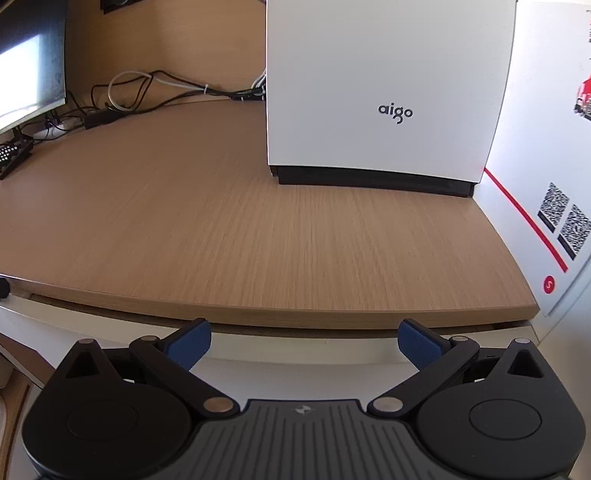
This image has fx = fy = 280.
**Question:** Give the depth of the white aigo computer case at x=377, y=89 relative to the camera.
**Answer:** 19.9 cm

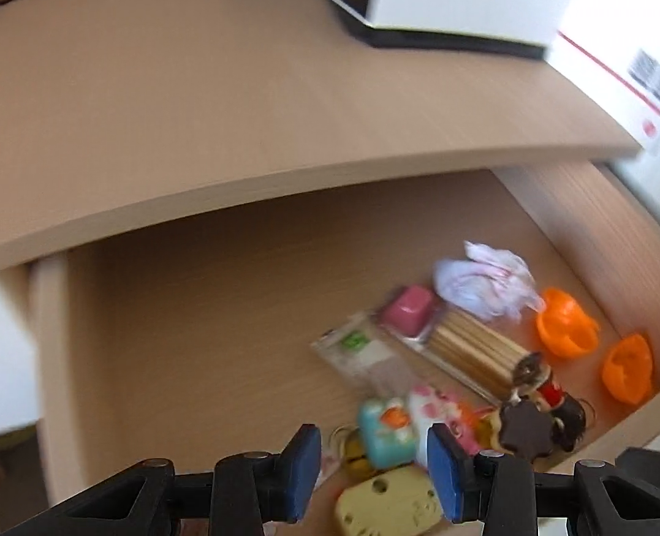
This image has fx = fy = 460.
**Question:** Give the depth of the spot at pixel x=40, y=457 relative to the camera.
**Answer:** 77.4 cm

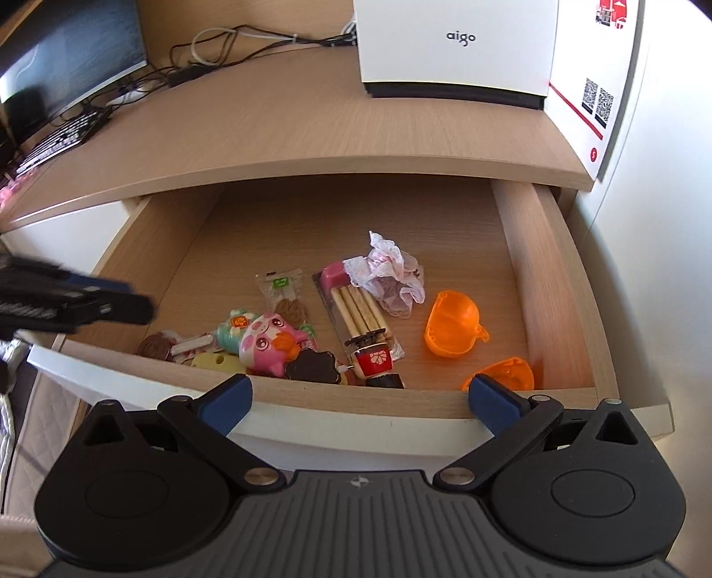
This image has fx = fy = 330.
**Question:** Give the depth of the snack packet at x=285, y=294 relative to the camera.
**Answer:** 31.1 cm

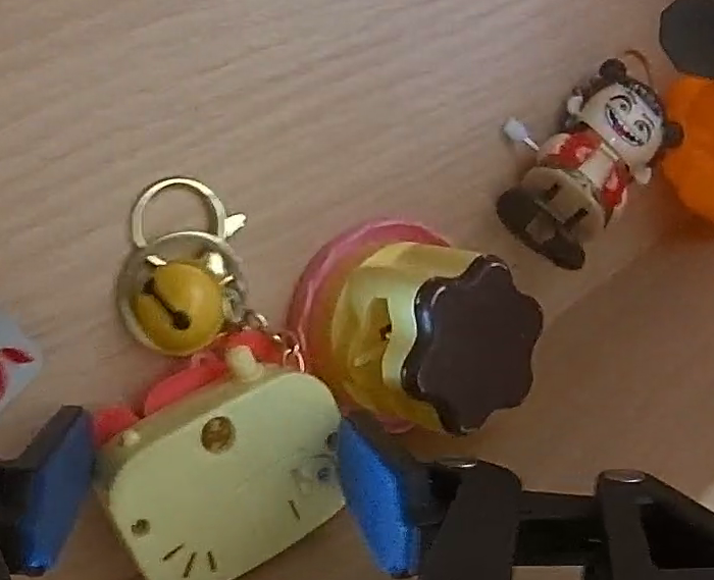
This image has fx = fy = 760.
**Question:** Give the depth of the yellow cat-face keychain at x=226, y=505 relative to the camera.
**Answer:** 15.0 cm

